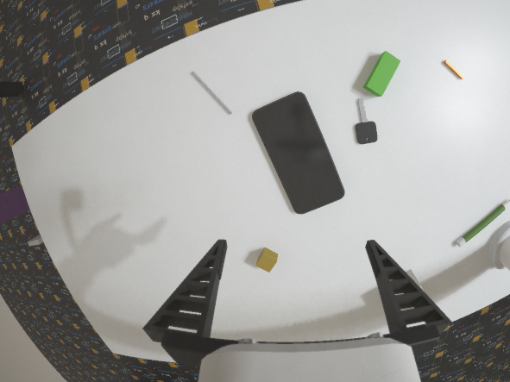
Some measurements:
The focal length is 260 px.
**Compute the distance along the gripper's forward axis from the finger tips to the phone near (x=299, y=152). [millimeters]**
197

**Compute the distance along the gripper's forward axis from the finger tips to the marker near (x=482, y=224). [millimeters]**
147

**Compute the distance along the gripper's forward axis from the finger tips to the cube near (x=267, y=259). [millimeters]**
147

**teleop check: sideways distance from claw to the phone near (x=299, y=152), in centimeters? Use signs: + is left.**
-1.5

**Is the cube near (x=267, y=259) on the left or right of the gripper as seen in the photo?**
left

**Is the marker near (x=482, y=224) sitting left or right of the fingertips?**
right

